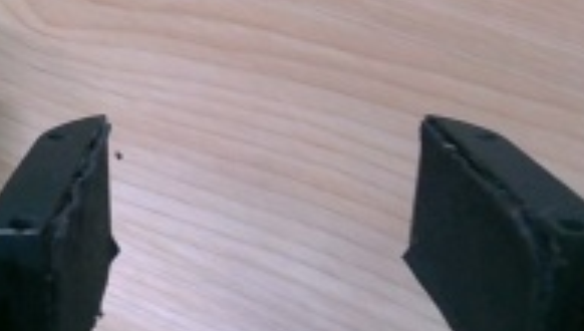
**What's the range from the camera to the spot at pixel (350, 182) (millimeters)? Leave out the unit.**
170

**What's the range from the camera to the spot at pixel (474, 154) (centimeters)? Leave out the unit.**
9.0

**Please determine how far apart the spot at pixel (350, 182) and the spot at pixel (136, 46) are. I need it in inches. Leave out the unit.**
3.1

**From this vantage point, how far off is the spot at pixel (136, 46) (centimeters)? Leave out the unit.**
19.5

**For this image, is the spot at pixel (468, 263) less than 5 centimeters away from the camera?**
no

